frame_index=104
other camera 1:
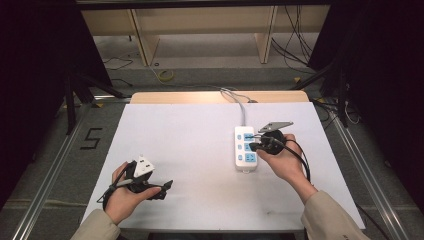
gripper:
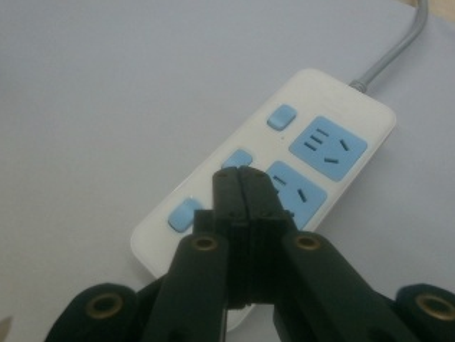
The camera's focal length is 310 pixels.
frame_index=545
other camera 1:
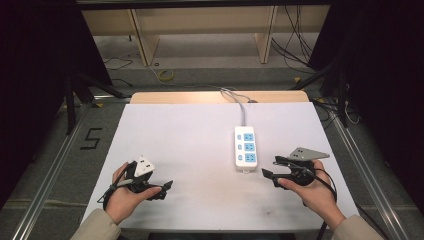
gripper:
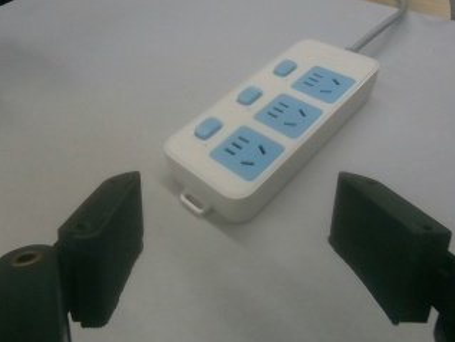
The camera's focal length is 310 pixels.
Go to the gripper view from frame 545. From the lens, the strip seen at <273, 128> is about 20 cm away.
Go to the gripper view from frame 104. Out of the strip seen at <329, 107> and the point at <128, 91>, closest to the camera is the strip seen at <329, 107>.
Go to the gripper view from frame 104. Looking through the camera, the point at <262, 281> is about 8 cm away.
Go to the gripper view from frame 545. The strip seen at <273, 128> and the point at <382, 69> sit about 15 cm from each other.
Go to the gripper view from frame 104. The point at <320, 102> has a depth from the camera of 20 cm.
